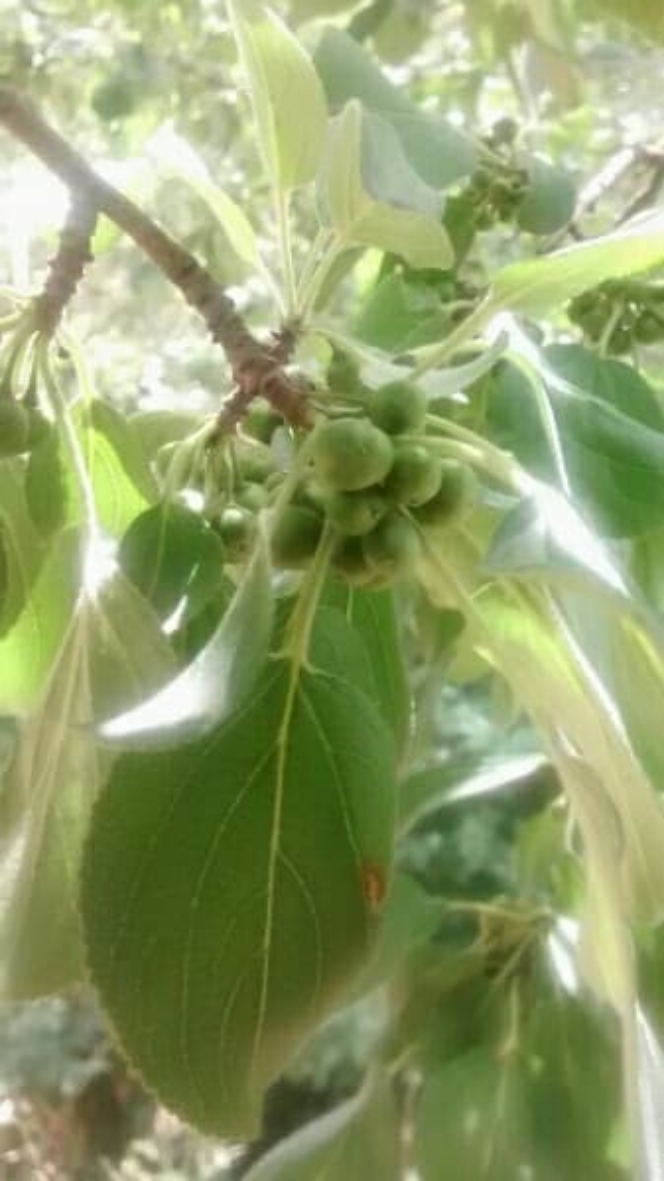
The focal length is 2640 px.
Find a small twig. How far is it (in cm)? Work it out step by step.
Pixel: (66, 266)
Edges: (42, 333), (87, 201)
Span in pixels = √((87 − 42)² + (333 − 201)²) = 139 px
Physical span ≈ 2.1 cm
Depth = focal length × physical span / span in pixels = 2640 × 2.1 / 139 = 39.9 cm
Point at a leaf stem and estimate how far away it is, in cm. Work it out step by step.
Pixel: (69, 437)
Edges: (40, 341), (99, 540)
Span in pixels = √((99 − 40)² + (540 − 341)²) = 208 px
Physical span ≈ 3.0 cm
Depth = focal length × physical span / span in pixels = 2640 × 3.0 / 208 = 38.1 cm
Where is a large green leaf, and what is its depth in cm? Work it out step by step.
Pixel: (241, 890)
Edges: (166, 1103), (312, 674)
Span in pixels = √((312 − 166)² + (1103 − 674)²) = 453 px
Physical span ≈ 6.0 cm
Depth = focal length × physical span / span in pixels = 2640 × 6.0 / 453 = 35.0 cm
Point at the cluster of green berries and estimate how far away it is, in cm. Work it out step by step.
Pixel: (373, 491)
Edges: (302, 567), (426, 404)
Span in pixels = √((426 − 302)² + (567 − 404)²) = 205 px
Physical span ≈ 2.7 cm
Depth = focal length × physical span / span in pixels = 2640 × 2.7 / 205 = 34.8 cm
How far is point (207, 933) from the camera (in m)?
0.347
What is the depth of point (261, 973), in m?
0.349
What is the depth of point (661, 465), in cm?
37.8
